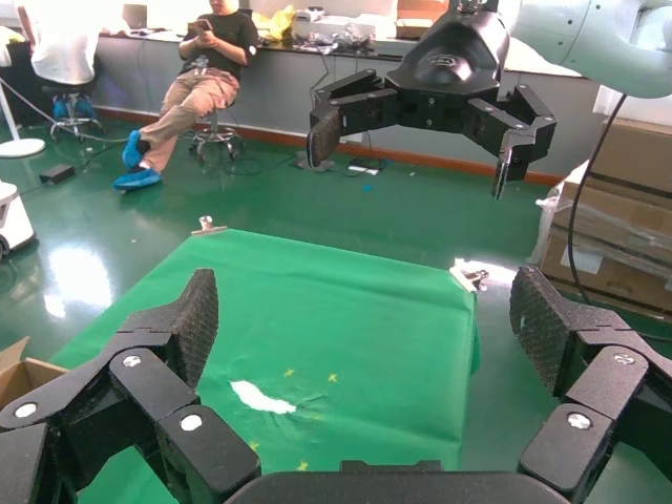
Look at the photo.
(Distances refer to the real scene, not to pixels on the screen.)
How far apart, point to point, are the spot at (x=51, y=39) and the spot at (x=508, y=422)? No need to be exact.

Somewhere around 3.9 metres.

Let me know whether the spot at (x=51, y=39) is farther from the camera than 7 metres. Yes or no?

no

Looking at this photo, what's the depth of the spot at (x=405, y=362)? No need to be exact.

About 0.7 metres from the camera.

